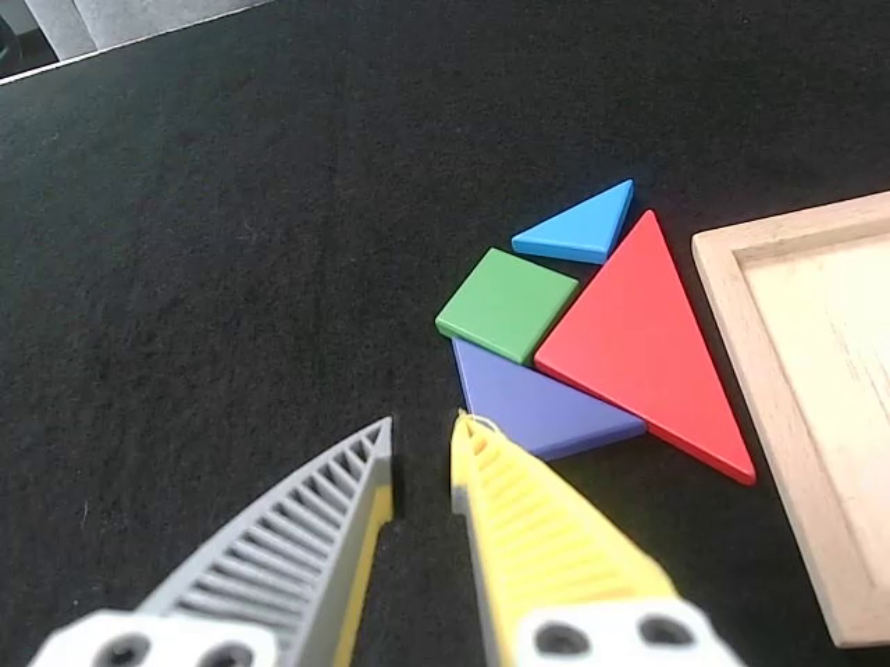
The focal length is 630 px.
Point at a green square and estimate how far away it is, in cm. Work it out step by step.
Position in the image: (511, 299)
Edge pixels: (460, 288), (552, 324)
Apparent span = √((552 − 460)² + (324 − 288)²) = 99 px
Physical span ≈ 3.4 cm
Depth = focal length × physical span / apparent span = 630 × 3.4 / 99 = 21.6 cm
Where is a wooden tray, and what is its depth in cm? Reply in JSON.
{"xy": [796, 281], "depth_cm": 19.1}
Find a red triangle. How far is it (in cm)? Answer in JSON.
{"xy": [629, 346], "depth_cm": 19.0}
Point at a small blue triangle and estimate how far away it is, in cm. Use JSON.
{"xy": [581, 232], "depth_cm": 21.8}
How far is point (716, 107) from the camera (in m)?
0.242
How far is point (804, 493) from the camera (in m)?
0.159
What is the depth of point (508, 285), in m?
0.210
